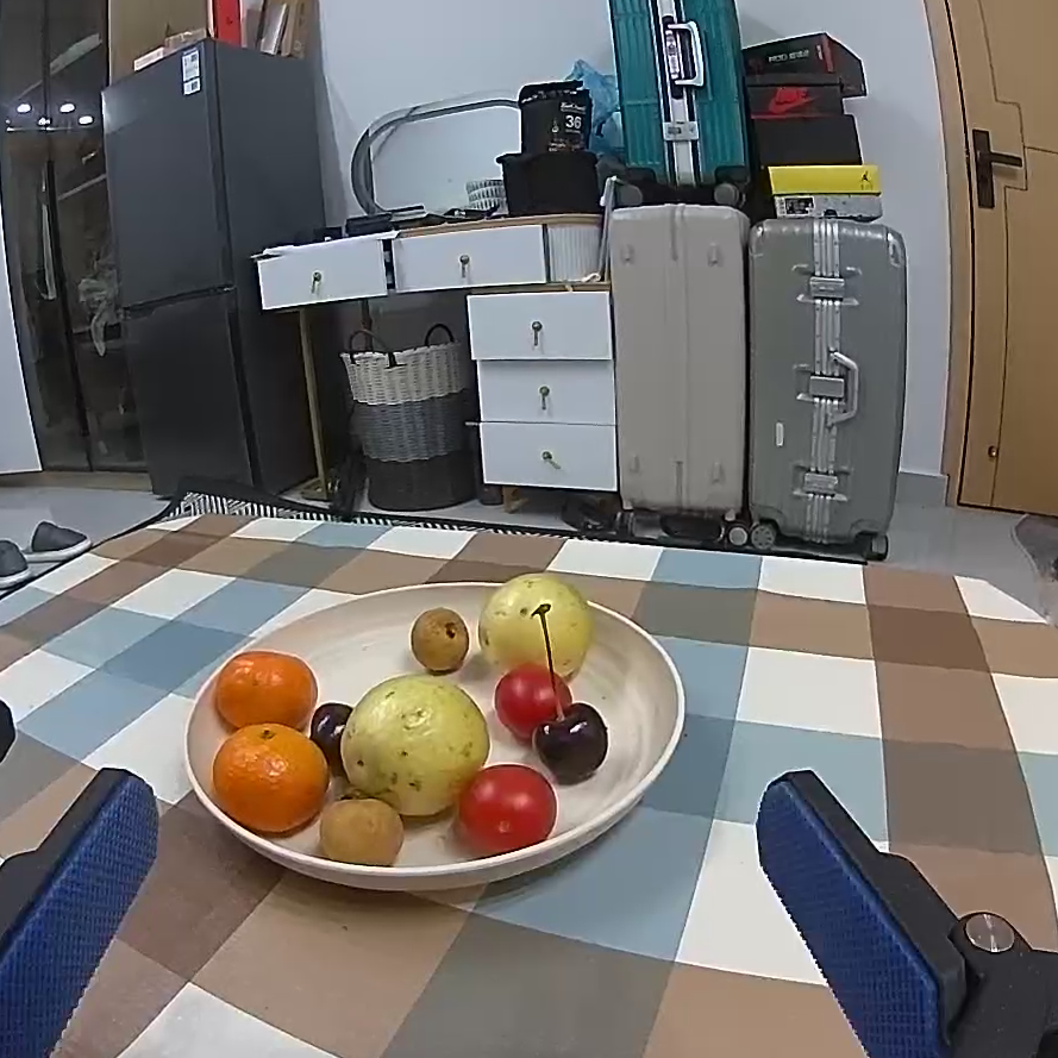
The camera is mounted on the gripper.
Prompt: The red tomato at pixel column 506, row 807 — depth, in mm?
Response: That's 261 mm.

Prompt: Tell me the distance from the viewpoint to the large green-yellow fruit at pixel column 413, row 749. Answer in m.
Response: The camera is 0.27 m from the large green-yellow fruit at pixel column 413, row 749.

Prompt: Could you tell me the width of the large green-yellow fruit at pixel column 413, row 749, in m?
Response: Roughly 0.05 m.

